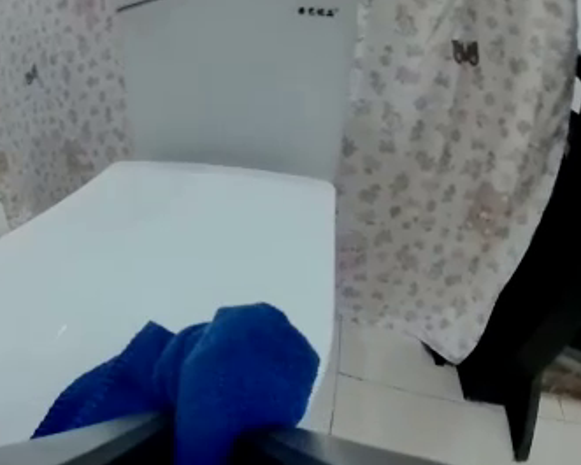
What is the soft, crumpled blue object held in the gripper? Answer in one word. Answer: Cloth
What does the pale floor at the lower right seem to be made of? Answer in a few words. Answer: Ceramic tiles
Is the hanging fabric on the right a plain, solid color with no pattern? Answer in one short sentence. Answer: No, it has a pattern on it.
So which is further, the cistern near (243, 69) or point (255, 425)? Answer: The cistern near (243, 69).
